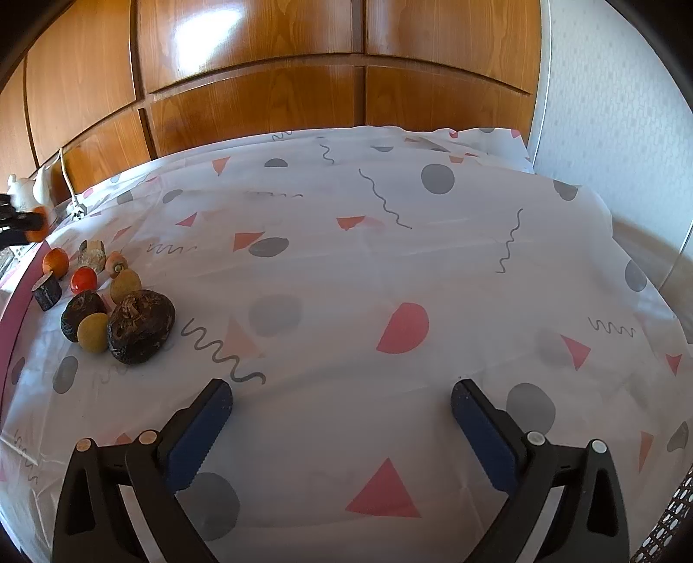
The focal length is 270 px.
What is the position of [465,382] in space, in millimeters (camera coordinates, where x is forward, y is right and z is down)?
(97, 51, 33)

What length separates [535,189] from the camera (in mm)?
180

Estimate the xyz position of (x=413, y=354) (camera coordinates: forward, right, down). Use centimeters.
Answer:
(12.2, 3.5, 2.5)

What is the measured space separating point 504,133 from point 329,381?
0.427 metres

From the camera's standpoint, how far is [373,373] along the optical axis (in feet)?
0.379

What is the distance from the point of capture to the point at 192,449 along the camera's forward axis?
68mm

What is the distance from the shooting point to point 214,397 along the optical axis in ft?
0.296

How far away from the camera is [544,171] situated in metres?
0.391

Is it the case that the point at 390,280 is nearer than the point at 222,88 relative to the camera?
Yes

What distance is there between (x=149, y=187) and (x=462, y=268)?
1.249ft

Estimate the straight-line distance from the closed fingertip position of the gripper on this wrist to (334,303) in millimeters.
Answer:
40

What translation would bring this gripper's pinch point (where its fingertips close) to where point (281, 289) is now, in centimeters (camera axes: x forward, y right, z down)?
(2.5, -3.6, -4.3)

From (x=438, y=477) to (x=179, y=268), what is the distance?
20.6 centimetres

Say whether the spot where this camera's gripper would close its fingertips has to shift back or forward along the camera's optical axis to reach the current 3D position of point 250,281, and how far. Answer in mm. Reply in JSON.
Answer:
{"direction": "forward", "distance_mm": 31}

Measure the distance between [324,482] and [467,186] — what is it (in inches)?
9.38

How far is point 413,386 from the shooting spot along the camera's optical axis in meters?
0.111

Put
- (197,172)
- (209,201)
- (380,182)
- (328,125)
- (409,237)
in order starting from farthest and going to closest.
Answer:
1. (328,125)
2. (197,172)
3. (209,201)
4. (380,182)
5. (409,237)

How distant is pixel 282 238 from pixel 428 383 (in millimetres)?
144

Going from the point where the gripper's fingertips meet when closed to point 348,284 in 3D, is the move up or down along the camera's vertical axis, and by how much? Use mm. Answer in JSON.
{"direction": "up", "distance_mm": 46}

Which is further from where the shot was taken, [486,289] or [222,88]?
[222,88]

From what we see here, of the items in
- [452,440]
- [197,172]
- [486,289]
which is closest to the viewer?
[452,440]

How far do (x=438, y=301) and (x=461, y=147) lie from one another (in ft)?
1.081

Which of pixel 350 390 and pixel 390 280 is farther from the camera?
pixel 390 280

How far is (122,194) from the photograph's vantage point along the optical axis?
264 millimetres

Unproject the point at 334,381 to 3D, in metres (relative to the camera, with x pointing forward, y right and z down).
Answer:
(0.113, -0.003, 0.035)

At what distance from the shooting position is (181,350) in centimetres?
12.5

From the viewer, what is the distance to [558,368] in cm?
10.9
